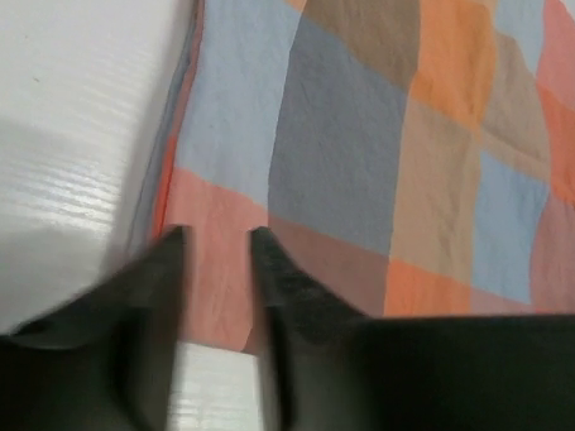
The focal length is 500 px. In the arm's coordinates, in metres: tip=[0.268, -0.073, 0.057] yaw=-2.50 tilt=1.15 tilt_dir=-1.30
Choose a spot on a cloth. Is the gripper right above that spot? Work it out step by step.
Cloth: pixel (382, 96)
Going straight down, the gripper lands at: (142, 235)
Gap right in the picture ≈ 0.152 m
Gap up in the picture ≈ 0.080 m
Picture right, in the arm's axes = (cos(yaw), sin(yaw)) = (cos(-2.50), sin(-2.50)) = (-0.801, -0.598)
Picture up, in the arm's axes = (-sin(yaw), cos(yaw)) = (0.598, -0.801)
Move = gap right × picture right + gap up × picture up = 0.152 × (-0.801, -0.598) + 0.080 × (0.598, -0.801) = (-0.074, -0.155) m
New position = tip + move = (0.268, -0.073) + (-0.074, -0.155) = (0.194, -0.228) m
Distance to move = √((-0.074)² + (-0.155)²) = 0.172 m
Lined up (within 0.02 m)? 0.172 ≥ 0.02, so no
